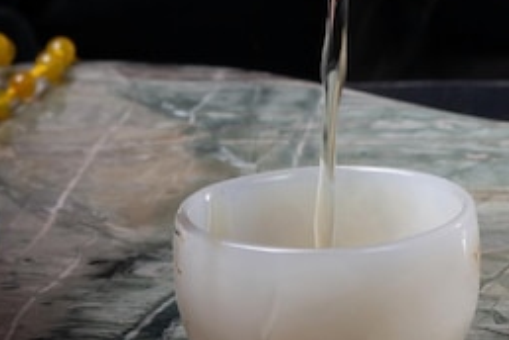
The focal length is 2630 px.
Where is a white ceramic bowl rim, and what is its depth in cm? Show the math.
Location: (312, 172)
Endpoints: (178, 216), (470, 204)
Span in pixels = √((470 - 178)² + (216 - 204)²) = 292 px
Physical span ≈ 5.8 cm
Distance = focal length × physical span / span in pixels = 2630 × 5.8 / 292 = 52.2 cm
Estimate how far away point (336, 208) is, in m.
0.555
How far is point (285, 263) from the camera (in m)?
0.493
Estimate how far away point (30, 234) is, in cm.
60.4
